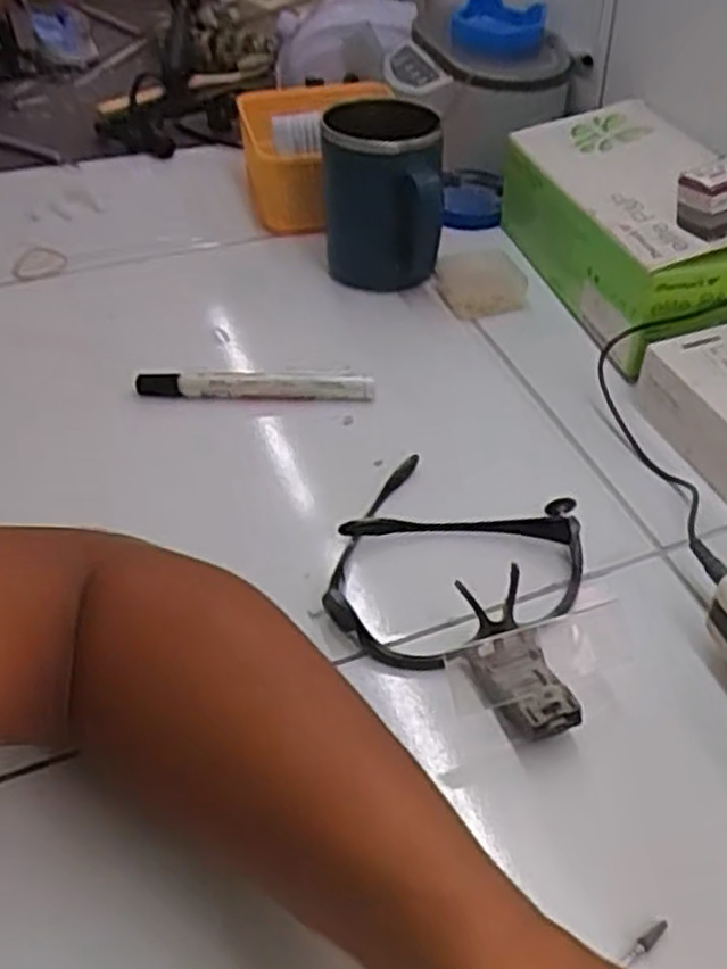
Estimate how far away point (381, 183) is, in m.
0.61
